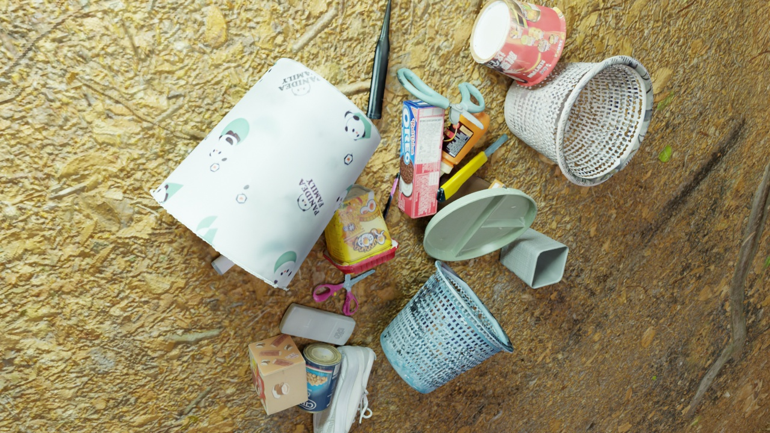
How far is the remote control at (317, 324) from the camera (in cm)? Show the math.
Edge pixels: (282, 317), (352, 333)
Actual size parallel to the image plane ~ 13.5 cm
Size in the image = sqrt((352 - 282)**2 + (333 - 317)**2) = 72 px
Focal length ~ 550 px
Depth = focal length * actual size / size in the image = 550 * 13.5 / 72 = 103.1 cm
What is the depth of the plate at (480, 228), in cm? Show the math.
Edge pixels: (423, 245), (534, 201)
Actual size parallel to the image plane ~ 23.2 cm
Size in the image = sqrt((534 - 423)**2 + (245 - 201)**2) = 119 px
Depth = focal length * actual size / size in the image = 550 * 23.2 / 119 = 107.2 cm
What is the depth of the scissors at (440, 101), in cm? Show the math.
Edge pixels: (397, 79), (484, 99)
Actual size parallel to the image plane ~ 14.9 cm
Size in the image = sqrt((484 - 397)**2 + (99 - 79)**2) = 89 px
Depth = focal length * actual size / size in the image = 550 * 14.9 / 89 = 92.1 cm
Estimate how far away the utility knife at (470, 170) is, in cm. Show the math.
Edge pixels: (437, 199), (507, 136)
Actual size parallel to the image plane ~ 17.7 cm
Size in the image = sqrt((507 - 437)**2 + (199 - 136)**2) = 94 px
Depth = focal length * actual size / size in the image = 550 * 17.7 / 94 = 103.6 cm
